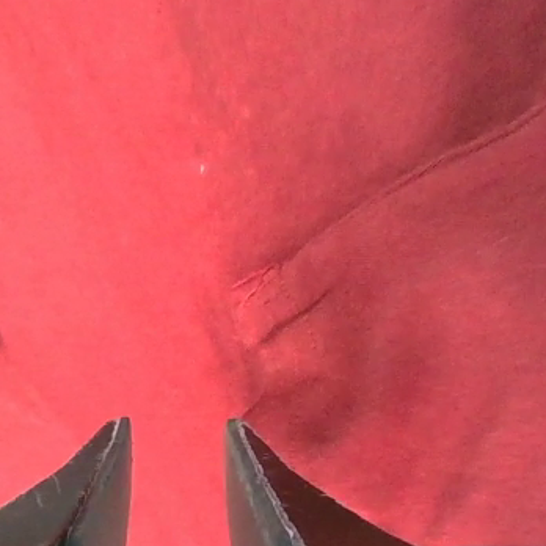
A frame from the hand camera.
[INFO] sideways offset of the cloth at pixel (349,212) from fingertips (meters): 0.05 to the right
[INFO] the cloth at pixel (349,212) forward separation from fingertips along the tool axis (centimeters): 5
